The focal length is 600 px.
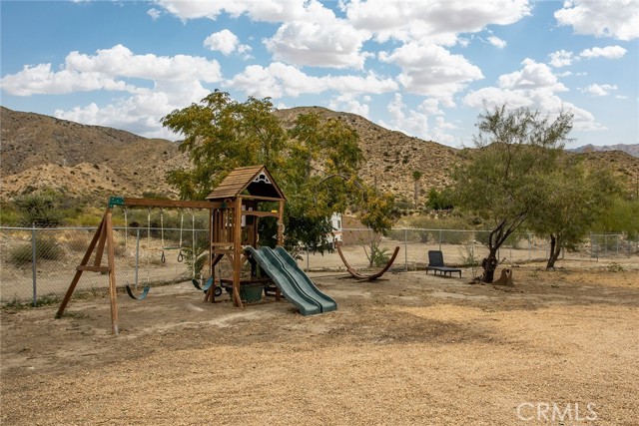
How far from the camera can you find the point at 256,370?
27.9 feet

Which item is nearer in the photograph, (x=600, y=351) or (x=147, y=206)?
(x=600, y=351)

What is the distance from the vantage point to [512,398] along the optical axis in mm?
7102

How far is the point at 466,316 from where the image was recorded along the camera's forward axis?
13492 millimetres

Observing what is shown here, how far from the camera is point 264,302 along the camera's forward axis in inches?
615

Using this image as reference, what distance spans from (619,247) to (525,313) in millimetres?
30516

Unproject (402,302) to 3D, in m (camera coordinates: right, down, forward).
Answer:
(2.19, 2.36, 15.87)

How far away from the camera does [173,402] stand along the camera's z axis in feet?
22.9

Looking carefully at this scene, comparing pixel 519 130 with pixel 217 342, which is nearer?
pixel 217 342

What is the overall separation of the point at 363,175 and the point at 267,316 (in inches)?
2630

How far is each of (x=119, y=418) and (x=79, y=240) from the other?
23.2 meters

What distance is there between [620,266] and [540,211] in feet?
40.1

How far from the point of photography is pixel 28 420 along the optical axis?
21.1 feet

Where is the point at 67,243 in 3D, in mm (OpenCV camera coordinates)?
(-11229, 1379, 26906)

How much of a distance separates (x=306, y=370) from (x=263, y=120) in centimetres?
1359

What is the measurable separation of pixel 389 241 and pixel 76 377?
35.9 meters

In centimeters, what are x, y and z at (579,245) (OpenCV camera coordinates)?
(1786, 226, 4147)

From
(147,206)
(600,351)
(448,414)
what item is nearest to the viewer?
(448,414)

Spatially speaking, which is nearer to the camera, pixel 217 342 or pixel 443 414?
pixel 443 414

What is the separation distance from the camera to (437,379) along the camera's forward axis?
7934 mm

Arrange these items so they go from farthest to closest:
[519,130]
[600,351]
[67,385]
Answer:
[519,130], [600,351], [67,385]

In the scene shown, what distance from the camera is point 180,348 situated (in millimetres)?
10070

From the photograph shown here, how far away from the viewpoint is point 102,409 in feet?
22.1
